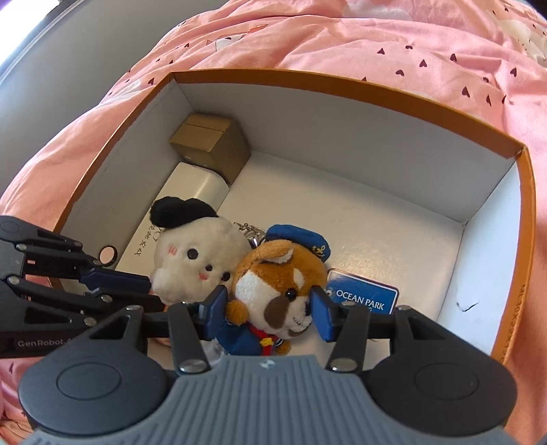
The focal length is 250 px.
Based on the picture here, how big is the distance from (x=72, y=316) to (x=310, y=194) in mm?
217

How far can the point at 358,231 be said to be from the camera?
0.715ft

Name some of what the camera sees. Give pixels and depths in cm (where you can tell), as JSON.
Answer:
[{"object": "cream glasses case", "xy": [195, 185]}, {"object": "gold box", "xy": [212, 144], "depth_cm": 22.2}, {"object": "blue sailor suit", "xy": [238, 339], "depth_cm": 13.6}, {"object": "orange-rimmed white box", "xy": [342, 86], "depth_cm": 14.3}, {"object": "black cap", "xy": [181, 213], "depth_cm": 18.0}]

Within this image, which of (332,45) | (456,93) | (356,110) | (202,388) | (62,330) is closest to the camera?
(202,388)

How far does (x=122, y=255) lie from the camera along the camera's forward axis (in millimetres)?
241

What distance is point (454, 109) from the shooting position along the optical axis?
0.11 m

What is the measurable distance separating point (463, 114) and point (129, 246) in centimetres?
30.4

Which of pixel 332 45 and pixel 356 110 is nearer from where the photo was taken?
pixel 356 110

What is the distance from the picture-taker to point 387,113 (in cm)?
14.2

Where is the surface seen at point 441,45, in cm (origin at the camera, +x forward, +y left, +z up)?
(23.5, -25.4, 27.2)

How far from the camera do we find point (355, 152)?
19.6 centimetres

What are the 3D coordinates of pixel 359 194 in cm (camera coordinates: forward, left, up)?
(23.0, -8.5, 3.4)

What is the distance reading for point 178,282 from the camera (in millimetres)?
166

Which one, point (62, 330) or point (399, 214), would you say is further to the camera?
point (399, 214)

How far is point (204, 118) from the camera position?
0.780 ft

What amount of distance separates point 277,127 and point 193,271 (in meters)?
0.14

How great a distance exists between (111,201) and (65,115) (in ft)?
4.19

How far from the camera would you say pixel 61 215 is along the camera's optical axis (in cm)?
16.4
